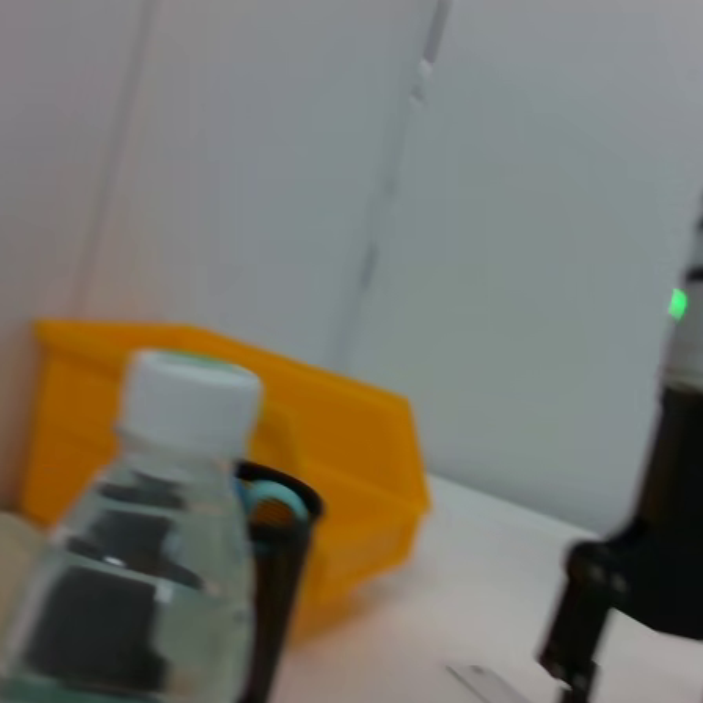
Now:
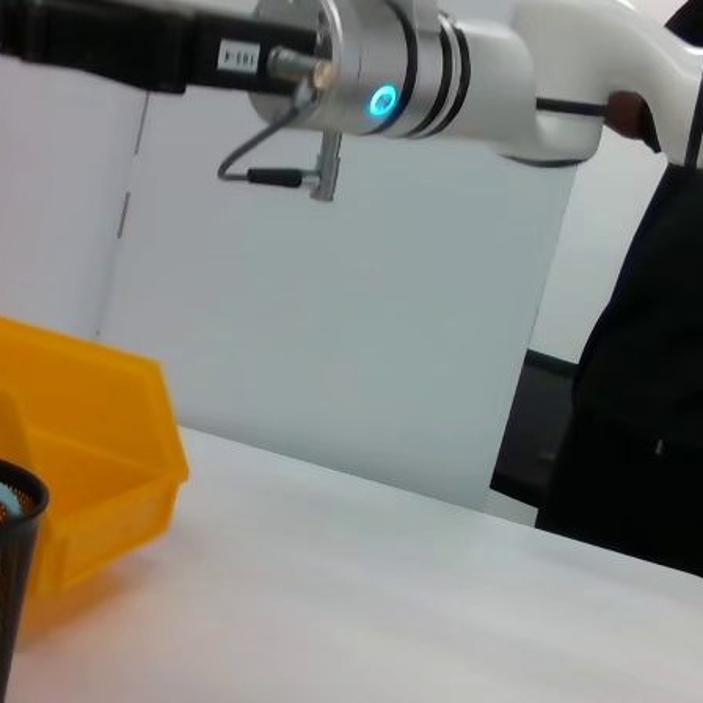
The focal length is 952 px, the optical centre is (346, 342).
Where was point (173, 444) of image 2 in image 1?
[417, 477]
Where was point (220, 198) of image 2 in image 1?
[461, 248]
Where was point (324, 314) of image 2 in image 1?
[558, 365]
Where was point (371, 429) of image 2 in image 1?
[603, 484]
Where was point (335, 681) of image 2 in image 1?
out of view
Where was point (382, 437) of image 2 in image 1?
[614, 493]
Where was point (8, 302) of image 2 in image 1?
[267, 338]
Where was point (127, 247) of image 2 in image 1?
[371, 292]
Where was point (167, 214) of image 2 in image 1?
[409, 262]
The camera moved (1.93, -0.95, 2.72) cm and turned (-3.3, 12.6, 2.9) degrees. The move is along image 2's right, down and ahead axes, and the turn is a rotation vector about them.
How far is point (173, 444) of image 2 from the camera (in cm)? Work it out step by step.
In image 1: (417, 477)
Lens distortion: small
Without the rotation = (417, 477) rotated by (3.3, -12.6, -2.9) degrees = (212, 424)
Parallax in x = 212 − 173 = 39 px
Pixels from centre = 212 − 346 = -134 px
Depth = (focal length × move right − pixels from centre × move ahead) / parallax = (952 × 1.93 − (-134) × 2.72) / 39 = (1837.36 − (-364.48)) / 39 = 2201.84 / 39 = 56.5 cm
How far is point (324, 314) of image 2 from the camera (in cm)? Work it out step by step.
In image 1: (558, 365)
Lens distortion: small
Without the rotation = (558, 365) rotated by (3.3, -12.6, -2.9) degrees = (345, 305)
Parallax in x = 345 − 324 = 21 px
Pixels from centre = 345 − 346 = -1 px
Depth = (focal length × move right − pixels from centre × move ahead) / parallax = (952 × 1.93 − (-1) × 2.72) / 21 = (1837.36 − (-2.72)) / 21 = 1840.08 / 21 = 87.6 cm
